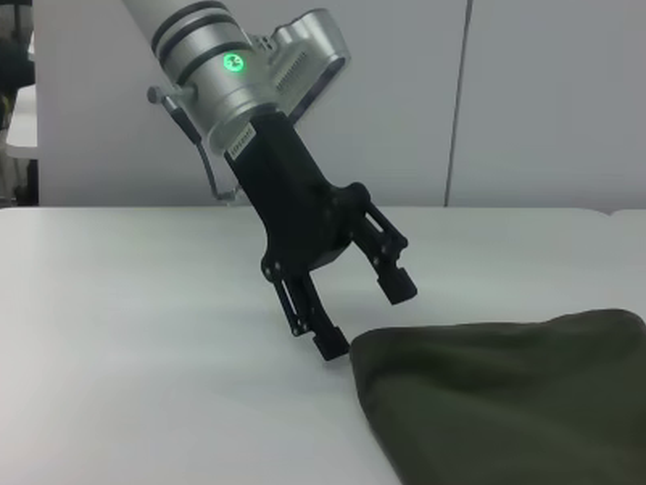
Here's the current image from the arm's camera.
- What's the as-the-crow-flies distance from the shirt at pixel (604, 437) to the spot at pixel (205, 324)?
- 27.6cm
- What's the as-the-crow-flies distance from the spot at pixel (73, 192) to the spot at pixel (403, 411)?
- 48.6cm
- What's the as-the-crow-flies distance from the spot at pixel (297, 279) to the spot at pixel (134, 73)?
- 37.2cm
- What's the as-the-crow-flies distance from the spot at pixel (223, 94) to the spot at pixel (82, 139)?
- 35.1cm
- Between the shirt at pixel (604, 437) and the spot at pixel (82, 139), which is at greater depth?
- the spot at pixel (82, 139)
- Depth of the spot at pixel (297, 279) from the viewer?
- 61.9cm
